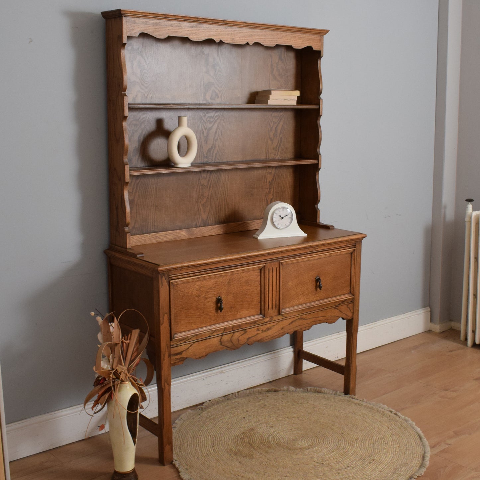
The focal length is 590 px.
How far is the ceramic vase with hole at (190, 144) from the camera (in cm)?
269.7
